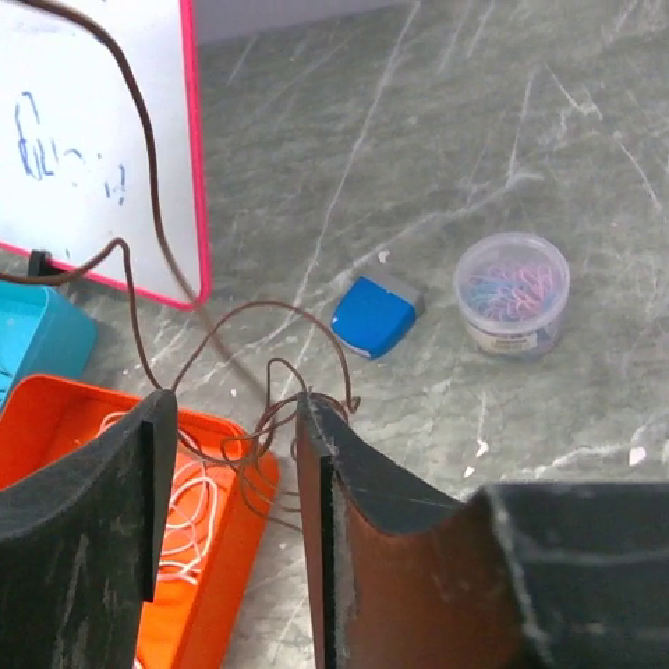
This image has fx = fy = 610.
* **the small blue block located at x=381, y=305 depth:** 384 millimetres
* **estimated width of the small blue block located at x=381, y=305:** 46 millimetres
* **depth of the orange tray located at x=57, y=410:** 448 millimetres
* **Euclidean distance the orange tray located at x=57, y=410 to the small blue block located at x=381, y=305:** 247 millimetres
